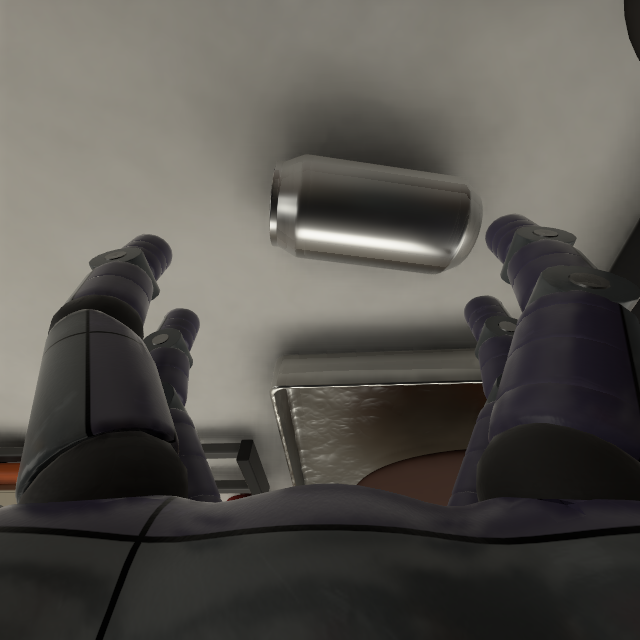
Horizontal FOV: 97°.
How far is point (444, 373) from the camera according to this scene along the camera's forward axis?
251 mm

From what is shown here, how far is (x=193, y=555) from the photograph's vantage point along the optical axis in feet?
0.092

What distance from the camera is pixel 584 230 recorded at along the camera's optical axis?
21.0 cm

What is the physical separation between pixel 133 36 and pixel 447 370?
313 millimetres

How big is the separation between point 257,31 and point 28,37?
12.7cm

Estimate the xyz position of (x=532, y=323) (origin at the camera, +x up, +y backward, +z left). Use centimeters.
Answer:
(-0.1, -6.8, -5.2)

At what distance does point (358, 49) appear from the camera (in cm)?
15.5

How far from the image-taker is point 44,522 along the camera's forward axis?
3.1 centimetres

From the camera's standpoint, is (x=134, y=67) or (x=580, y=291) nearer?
(x=580, y=291)

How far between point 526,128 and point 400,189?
4.01 inches

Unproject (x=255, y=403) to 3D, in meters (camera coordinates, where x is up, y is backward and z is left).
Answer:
(-0.100, -0.336, 0.078)

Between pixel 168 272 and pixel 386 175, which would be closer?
pixel 386 175

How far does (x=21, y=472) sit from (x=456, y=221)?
7.06 inches

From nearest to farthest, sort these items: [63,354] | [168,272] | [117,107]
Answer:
[63,354] → [117,107] → [168,272]

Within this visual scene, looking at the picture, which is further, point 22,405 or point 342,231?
point 22,405

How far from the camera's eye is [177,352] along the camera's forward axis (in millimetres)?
135

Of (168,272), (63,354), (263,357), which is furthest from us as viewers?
(263,357)

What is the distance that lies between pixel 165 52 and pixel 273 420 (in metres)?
0.343

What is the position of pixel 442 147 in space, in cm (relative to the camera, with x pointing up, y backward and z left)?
(11.2, -18.1, -7.9)

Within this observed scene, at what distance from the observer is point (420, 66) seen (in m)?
0.159

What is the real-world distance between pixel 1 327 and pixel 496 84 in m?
0.454

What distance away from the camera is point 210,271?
9.27 inches

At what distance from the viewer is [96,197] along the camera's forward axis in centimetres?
20.3
